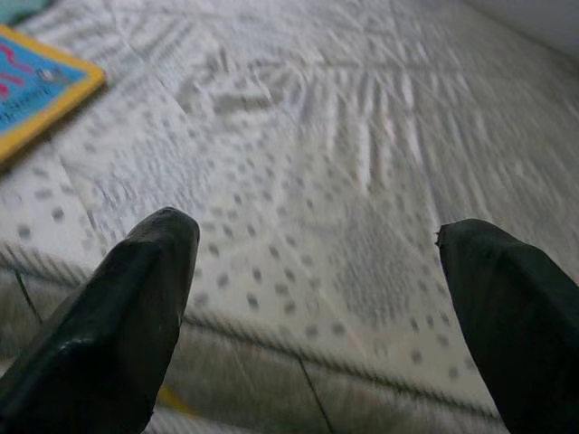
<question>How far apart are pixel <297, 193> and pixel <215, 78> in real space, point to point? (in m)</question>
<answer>0.15 meters.</answer>
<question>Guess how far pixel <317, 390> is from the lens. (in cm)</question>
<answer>20 centimeters.</answer>
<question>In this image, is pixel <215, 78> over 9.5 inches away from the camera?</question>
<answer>Yes.</answer>
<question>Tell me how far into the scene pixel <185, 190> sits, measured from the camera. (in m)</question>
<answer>0.24 meters.</answer>
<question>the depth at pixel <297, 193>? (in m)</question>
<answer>0.28 meters.</answer>
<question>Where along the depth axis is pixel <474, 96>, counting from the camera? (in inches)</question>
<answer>24 inches.</answer>
